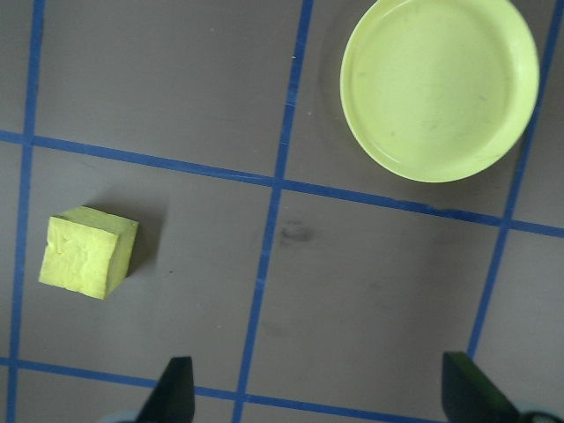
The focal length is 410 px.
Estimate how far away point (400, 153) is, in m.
0.396
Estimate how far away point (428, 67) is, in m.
0.385
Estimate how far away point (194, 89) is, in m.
0.387
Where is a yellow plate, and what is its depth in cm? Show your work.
Position in the image: (440, 84)
Endpoints: (340, 91), (538, 91)
Apparent size = 538 - 340 = 198 px
Real size ≈ 18.4 cm
Depth = focal length * real size / apparent size = 410 * 18.4 / 198 = 38.1 cm
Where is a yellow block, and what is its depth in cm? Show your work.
Position in the image: (87, 252)
Endpoints: (47, 240), (129, 263)
Apparent size = sqrt((129 - 47)^2 + (263 - 240)^2) = 85 px
Real size ≈ 7.9 cm
Depth = focal length * real size / apparent size = 410 * 7.9 / 85 = 38.1 cm
